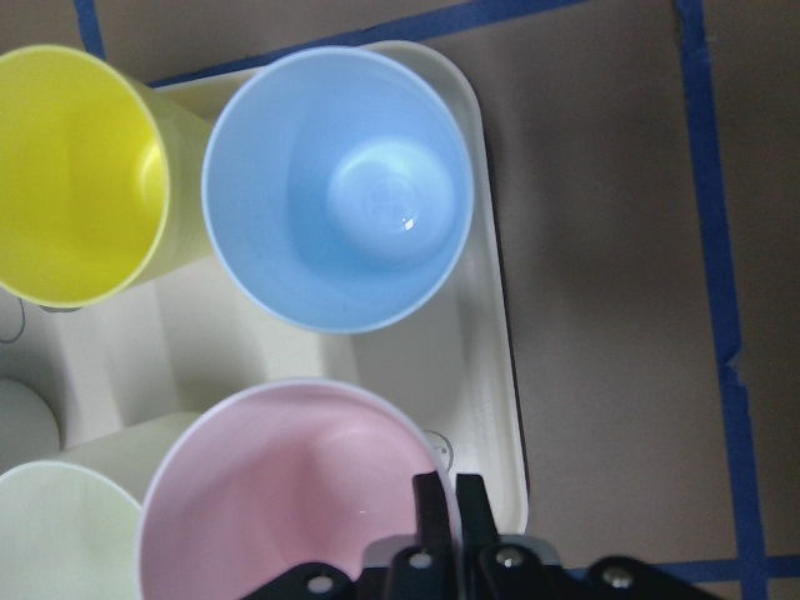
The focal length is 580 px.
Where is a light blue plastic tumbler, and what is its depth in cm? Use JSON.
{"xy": [339, 189], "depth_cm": 23.5}
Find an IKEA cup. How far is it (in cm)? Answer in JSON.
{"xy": [289, 513], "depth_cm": 20.7}
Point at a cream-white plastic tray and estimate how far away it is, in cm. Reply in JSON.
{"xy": [499, 374], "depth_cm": 23.8}
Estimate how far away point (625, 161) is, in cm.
22.4
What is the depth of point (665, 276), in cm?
22.7
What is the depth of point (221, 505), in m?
0.181
